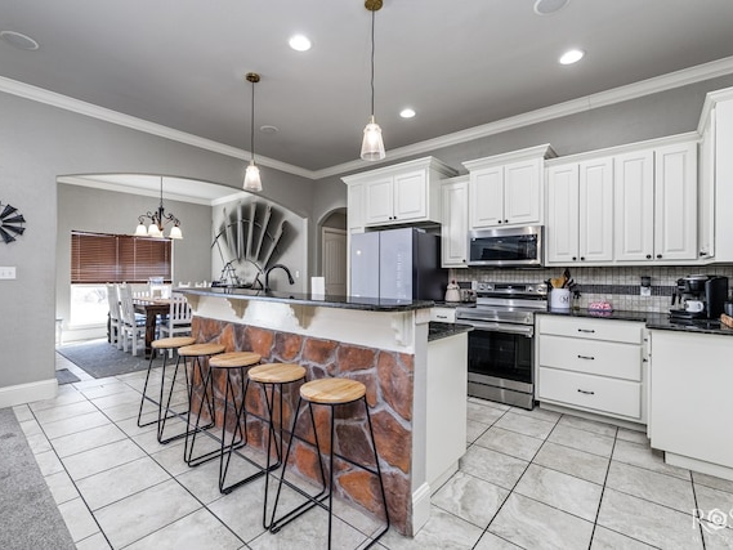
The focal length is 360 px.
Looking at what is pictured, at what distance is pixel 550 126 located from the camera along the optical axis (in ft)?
12.3

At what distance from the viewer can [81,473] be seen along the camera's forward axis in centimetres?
220

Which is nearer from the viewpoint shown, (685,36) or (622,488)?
(622,488)

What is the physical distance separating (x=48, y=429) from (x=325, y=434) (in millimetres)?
2362

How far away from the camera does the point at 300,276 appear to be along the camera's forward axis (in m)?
6.08

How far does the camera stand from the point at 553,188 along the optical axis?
3411mm

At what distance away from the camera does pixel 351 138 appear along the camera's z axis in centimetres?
450

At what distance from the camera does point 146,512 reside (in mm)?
1856

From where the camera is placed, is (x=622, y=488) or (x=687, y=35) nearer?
(x=622, y=488)

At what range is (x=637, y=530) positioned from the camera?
1.75m

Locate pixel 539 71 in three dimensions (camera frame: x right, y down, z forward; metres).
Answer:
(1.43, -1.69, 3.02)

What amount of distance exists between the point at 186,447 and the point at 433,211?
10.3 feet

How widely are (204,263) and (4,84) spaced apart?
5.30 meters

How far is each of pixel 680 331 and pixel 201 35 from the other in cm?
377

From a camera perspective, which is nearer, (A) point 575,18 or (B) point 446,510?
(B) point 446,510

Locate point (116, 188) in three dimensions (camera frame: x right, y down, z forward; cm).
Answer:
(-469, -162, 679)

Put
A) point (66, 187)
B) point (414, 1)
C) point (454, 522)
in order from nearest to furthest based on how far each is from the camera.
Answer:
1. point (454, 522)
2. point (414, 1)
3. point (66, 187)

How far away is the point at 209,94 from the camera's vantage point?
135 inches

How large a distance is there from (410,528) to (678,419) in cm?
189

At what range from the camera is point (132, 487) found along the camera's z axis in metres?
2.07

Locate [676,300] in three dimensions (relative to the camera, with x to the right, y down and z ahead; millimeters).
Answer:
(2596, 216, 3057)

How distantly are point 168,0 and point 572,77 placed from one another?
10.2 feet

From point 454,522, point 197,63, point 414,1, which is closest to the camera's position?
point 454,522
